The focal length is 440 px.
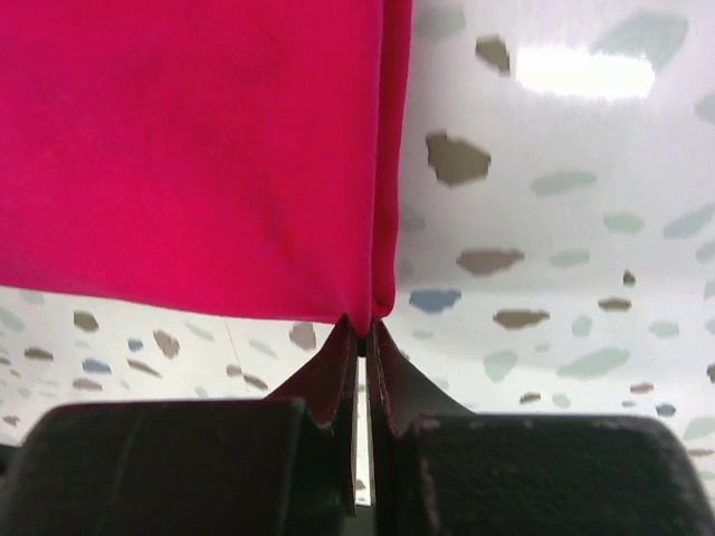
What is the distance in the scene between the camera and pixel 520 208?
5.09 inches

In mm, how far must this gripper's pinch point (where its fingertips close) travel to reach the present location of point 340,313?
11

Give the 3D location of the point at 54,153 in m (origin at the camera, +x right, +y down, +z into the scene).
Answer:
(-0.095, -0.037, 0.132)

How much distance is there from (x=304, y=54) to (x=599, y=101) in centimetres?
7.2

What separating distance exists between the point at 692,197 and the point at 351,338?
101 mm

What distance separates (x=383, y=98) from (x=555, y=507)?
3.92 inches

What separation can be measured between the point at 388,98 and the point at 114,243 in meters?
0.110

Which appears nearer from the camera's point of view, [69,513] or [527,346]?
[69,513]

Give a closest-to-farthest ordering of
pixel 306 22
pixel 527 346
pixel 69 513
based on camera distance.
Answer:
pixel 69 513 < pixel 306 22 < pixel 527 346

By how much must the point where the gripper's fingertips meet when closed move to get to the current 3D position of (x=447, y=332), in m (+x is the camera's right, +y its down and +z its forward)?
(0.033, 0.005, 0.023)

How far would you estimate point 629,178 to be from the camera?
118 mm

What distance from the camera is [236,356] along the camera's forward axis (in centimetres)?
20.6

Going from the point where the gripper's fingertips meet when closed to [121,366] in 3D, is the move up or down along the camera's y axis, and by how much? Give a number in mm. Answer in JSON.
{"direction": "down", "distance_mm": 31}

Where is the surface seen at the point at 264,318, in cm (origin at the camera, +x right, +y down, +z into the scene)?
(-4.0, 1.7, 17.2)

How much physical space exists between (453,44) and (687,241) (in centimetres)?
9.1

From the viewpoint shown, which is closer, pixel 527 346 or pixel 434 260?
pixel 434 260

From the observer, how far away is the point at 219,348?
0.205m

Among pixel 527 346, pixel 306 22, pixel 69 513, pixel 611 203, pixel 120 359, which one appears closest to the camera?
pixel 69 513

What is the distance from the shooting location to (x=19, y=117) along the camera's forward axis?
125mm

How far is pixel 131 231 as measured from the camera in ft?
0.489

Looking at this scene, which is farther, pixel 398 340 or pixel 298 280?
pixel 398 340

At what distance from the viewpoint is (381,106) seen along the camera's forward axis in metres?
0.110

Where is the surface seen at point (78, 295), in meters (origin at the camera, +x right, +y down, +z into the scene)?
(-0.121, 0.009, 0.183)

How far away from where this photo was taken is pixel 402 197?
0.133 meters

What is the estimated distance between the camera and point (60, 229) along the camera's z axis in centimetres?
15.3

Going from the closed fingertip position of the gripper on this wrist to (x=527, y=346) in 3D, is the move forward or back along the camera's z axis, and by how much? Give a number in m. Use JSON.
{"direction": "forward", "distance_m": 0.022}

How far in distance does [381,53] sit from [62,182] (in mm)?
110
